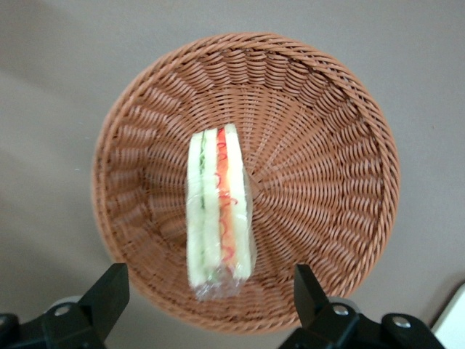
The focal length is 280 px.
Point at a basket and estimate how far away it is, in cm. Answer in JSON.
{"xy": [318, 147], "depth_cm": 30.1}
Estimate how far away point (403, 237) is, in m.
0.33
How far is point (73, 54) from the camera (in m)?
0.30
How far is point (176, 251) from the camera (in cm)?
32.2
